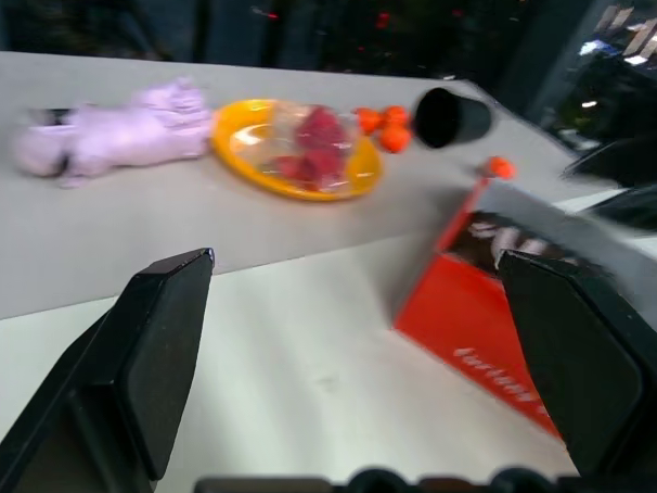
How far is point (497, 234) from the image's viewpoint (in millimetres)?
343

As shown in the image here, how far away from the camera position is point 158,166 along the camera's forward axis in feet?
1.303

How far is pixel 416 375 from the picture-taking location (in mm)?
302

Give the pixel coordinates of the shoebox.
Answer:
(477, 304)

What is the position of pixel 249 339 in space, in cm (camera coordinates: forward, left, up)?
(28.5, 5.2, -6.2)

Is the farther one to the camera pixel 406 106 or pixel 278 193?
pixel 406 106

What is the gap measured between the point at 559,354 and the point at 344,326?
0.243m

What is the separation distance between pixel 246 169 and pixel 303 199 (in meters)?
0.061

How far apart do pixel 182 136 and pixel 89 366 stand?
13.90 inches

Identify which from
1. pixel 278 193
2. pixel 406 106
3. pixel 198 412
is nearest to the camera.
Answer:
pixel 198 412

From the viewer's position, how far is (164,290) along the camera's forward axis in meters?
0.075

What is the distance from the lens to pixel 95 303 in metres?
0.272

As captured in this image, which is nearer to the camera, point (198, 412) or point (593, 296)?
point (593, 296)

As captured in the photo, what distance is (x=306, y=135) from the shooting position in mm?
444

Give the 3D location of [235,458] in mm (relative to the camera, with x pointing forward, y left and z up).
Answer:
(226, 49, -113)

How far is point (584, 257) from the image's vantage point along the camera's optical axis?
355 millimetres

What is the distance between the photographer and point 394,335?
0.323m

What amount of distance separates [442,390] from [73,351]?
27.3 cm
